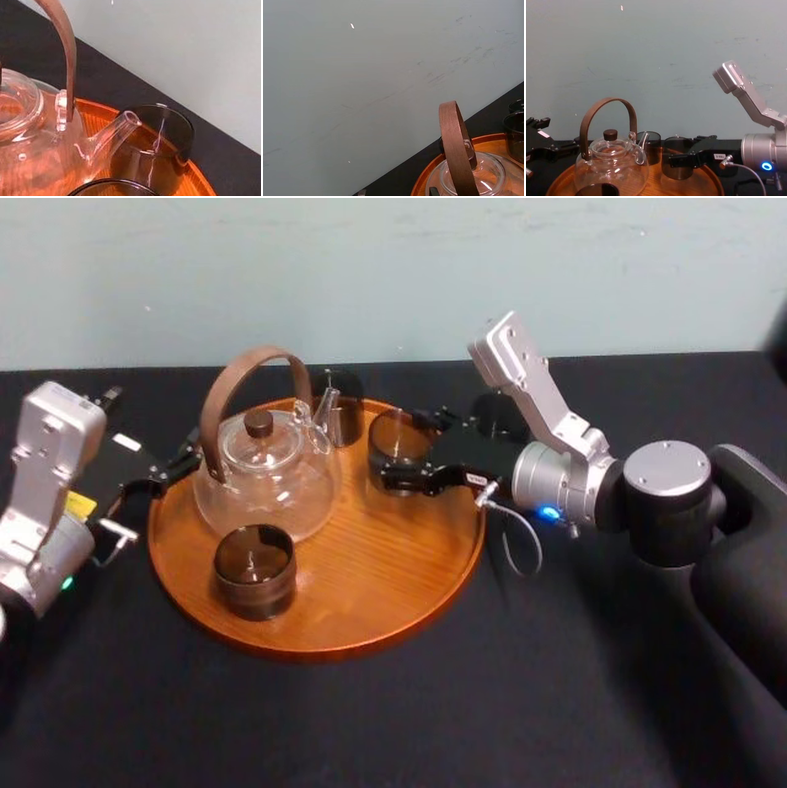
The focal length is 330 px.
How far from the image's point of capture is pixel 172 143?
306 mm

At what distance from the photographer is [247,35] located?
34.6 cm

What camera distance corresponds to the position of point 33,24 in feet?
1.930

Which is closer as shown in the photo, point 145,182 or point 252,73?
point 145,182

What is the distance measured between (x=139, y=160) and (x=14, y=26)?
0.411 metres

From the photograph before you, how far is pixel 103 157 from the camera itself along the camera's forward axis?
25.5 centimetres

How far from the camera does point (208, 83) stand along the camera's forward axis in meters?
0.397

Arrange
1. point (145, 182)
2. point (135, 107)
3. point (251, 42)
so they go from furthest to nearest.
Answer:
point (251, 42)
point (135, 107)
point (145, 182)

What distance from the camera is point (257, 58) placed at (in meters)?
0.345

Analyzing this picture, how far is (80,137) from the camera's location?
25.1 centimetres

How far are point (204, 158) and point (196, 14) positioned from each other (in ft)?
0.521

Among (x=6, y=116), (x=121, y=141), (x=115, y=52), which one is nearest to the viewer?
(x=6, y=116)

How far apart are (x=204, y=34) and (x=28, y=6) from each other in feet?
1.350

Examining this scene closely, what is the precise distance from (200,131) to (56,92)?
18.6 centimetres

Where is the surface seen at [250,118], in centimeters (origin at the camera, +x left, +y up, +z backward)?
(-12.9, -2.3, -37.1)

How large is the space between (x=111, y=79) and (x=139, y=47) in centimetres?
5.8

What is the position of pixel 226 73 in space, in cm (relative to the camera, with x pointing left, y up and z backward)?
(-10.4, 2.5, -37.6)

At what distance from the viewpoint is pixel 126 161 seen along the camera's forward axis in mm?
269

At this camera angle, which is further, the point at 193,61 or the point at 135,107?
the point at 193,61

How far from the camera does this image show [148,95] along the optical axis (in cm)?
44.2

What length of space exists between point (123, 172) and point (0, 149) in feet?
0.366

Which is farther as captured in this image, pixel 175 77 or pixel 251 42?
pixel 175 77

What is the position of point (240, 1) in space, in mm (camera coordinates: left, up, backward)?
(-106, 93, -341)
